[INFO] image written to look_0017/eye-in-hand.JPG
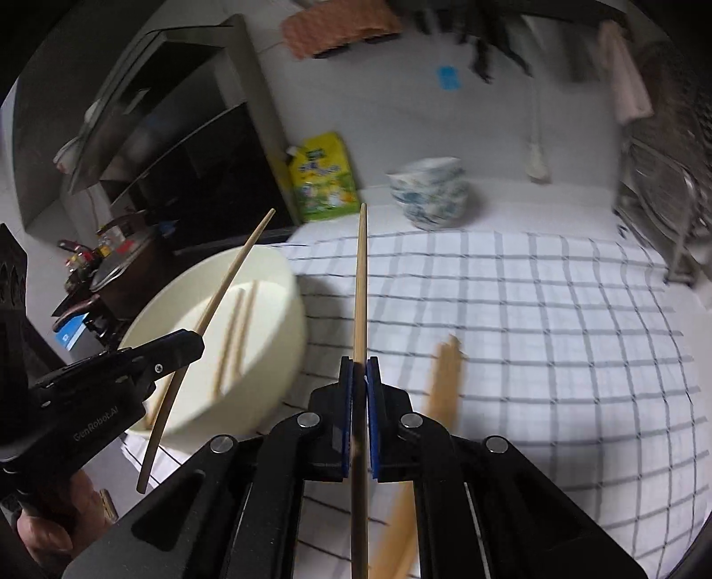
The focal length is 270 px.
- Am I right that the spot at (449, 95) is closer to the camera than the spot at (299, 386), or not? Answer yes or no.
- no
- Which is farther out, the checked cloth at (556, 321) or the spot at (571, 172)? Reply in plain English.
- Measured from the camera, the farther of the checked cloth at (556, 321) and the spot at (571, 172) is the spot at (571, 172).
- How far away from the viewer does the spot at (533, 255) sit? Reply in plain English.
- In camera coordinates, the spot at (533, 255) has a depth of 0.296 m.
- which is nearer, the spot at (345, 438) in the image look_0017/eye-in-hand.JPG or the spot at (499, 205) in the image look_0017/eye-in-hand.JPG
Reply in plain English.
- Of the two, the spot at (345, 438) in the image look_0017/eye-in-hand.JPG and the spot at (499, 205) in the image look_0017/eye-in-hand.JPG, the one nearest the camera is the spot at (345, 438) in the image look_0017/eye-in-hand.JPG.
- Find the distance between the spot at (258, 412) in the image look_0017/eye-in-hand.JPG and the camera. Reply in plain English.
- The depth of the spot at (258, 412) in the image look_0017/eye-in-hand.JPG is 0.220 m.
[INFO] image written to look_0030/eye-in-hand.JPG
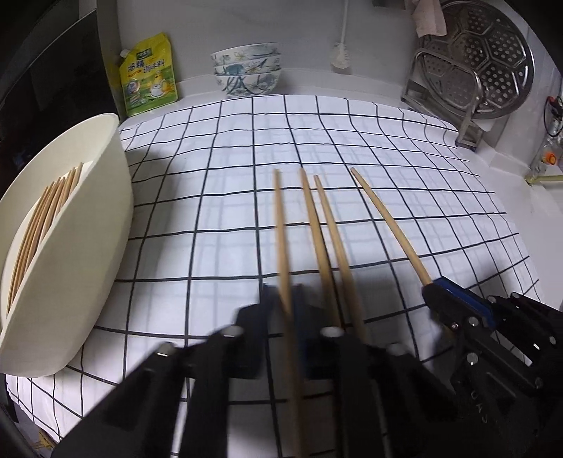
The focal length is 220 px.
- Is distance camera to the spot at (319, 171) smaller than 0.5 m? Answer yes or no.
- yes
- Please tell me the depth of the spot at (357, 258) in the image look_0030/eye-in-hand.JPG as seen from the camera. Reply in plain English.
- The picture puts the spot at (357, 258) in the image look_0030/eye-in-hand.JPG at a depth of 0.147 m.
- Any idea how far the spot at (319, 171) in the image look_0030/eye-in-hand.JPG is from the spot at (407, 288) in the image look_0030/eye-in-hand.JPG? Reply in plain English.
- Between the spot at (319, 171) in the image look_0030/eye-in-hand.JPG and the spot at (407, 288) in the image look_0030/eye-in-hand.JPG, the distance is 0.134 m.
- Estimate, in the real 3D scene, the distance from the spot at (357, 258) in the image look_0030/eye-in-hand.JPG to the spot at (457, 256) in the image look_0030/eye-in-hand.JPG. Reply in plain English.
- Between the spot at (357, 258) in the image look_0030/eye-in-hand.JPG and the spot at (457, 256) in the image look_0030/eye-in-hand.JPG, the distance is 0.107 m.
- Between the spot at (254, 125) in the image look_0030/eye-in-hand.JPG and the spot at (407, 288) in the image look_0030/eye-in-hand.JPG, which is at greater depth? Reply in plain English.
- Of the spot at (254, 125) in the image look_0030/eye-in-hand.JPG and the spot at (407, 288) in the image look_0030/eye-in-hand.JPG, the camera is farther from the spot at (254, 125) in the image look_0030/eye-in-hand.JPG.
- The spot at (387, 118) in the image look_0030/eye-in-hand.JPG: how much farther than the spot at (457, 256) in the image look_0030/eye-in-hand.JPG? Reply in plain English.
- The front-to-back separation from the spot at (457, 256) in the image look_0030/eye-in-hand.JPG back to the spot at (387, 118) in the image look_0030/eye-in-hand.JPG is 0.125 m.
